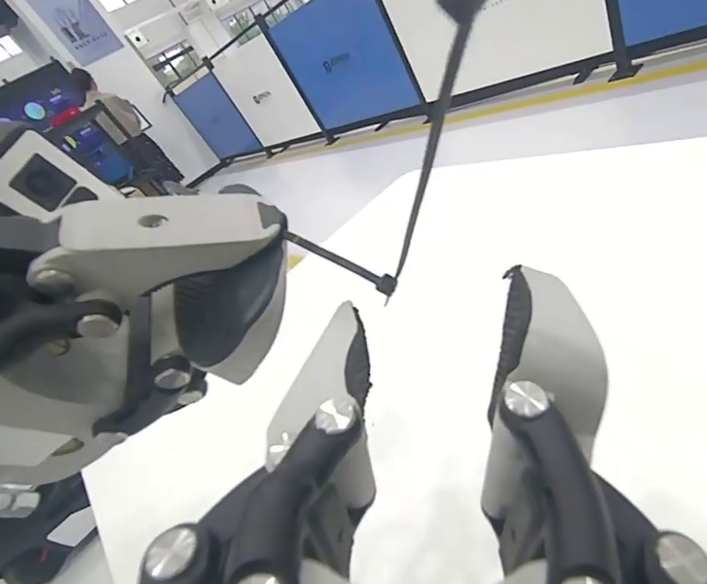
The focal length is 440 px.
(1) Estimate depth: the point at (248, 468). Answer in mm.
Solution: 375
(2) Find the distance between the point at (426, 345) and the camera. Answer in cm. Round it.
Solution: 36
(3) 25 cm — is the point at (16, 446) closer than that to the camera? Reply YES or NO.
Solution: YES
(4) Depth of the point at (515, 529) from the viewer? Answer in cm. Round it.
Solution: 7
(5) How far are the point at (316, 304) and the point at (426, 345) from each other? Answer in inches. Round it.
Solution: 7
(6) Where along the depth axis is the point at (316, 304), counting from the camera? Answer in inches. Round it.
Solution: 20
